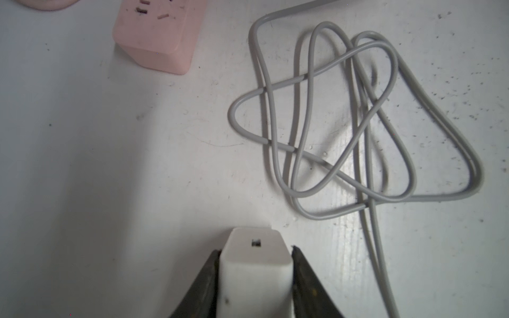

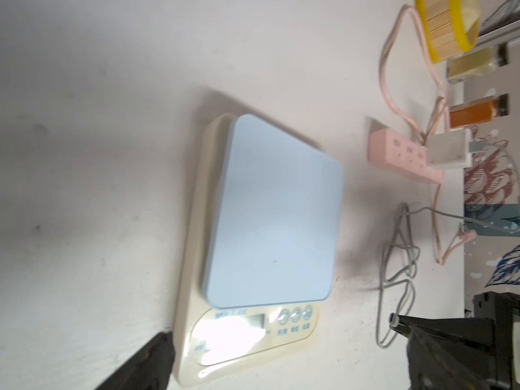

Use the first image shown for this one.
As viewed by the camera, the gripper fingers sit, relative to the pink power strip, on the right.
